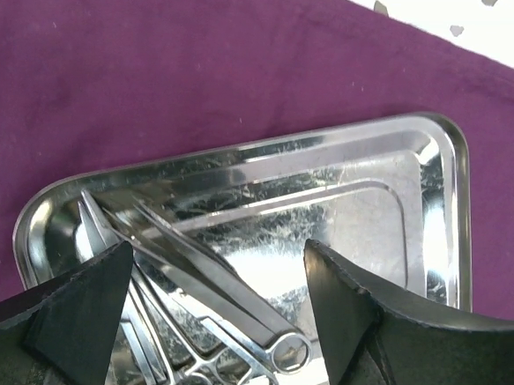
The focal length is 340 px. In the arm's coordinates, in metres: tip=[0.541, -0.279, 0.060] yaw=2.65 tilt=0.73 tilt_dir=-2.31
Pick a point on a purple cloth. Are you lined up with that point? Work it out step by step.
Purple cloth: at (82, 72)
Spot straight below the gripper: (206, 226)
Gap right in the image ≈ -0.058 m
Gap up in the image ≈ 0.077 m
Image right, in the arm's axes = (cos(yaw), sin(yaw)) = (cos(2.65), sin(2.65)) = (-0.882, 0.472)
Image up, in the arm's axes = (-sin(yaw), cos(yaw)) = (-0.472, -0.882)
Move = gap right × image right + gap up × image up = -0.058 × (-0.882, 0.472) + 0.077 × (-0.472, -0.882) = (0.015, -0.095) m
Target = tip + move = (0.541, -0.279) + (0.015, -0.095) = (0.556, -0.374) m
Length of the move = √(0.015² + (-0.095)²) = 0.096 m
Lined up (within 0.02 m)? 0.096 ≥ 0.02, so no
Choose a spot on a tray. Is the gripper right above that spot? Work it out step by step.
Tray: at (377, 188)
Spot straight below the gripper: (206, 226)
Gap right in the image ≈ 0.103 m
Gap up in the image ≈ 0.018 m
Image right, in the arm's axes = (cos(yaw), sin(yaw)) = (cos(2.65), sin(2.65)) = (-0.882, 0.472)
Image up, in the arm's axes = (-sin(yaw), cos(yaw)) = (-0.472, -0.882)
Move = gap right × image right + gap up × image up = 0.103 × (-0.882, 0.472) + 0.018 × (-0.472, -0.882) = (-0.099, 0.033) m
Target = tip + move = (0.541, -0.279) + (-0.099, 0.033) = (0.442, -0.246) m
Length of the move = √((-0.099)² + 0.033²) = 0.104 m
Lined up (within 0.02 m)? 0.104 ≥ 0.02, so no
